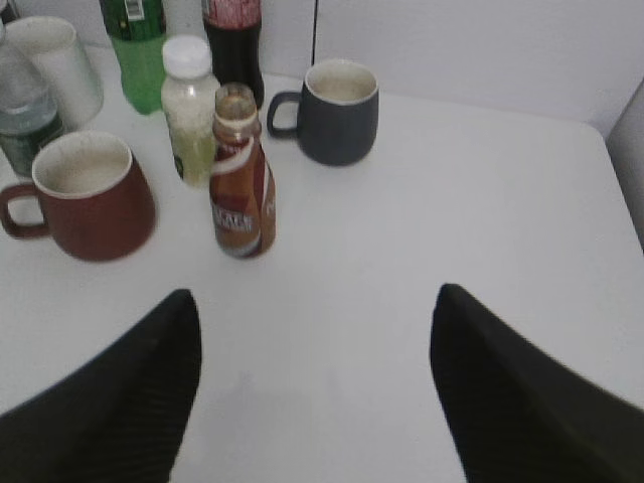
1. Is more or less of the cup @ (99, 218) found on the photo's right half than on its left half?
less
2. If the bottle @ (243, 183) is nudged a bit to the right in the camera view, does the horizontal gap between it and the cup @ (99, 218) shrink?
no
